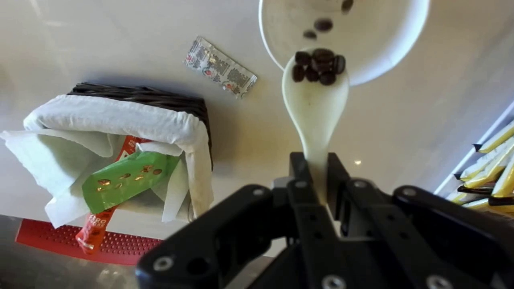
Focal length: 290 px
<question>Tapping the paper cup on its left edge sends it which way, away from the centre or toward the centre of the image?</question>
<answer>away from the centre</answer>
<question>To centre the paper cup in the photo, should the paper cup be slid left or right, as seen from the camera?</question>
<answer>left</answer>
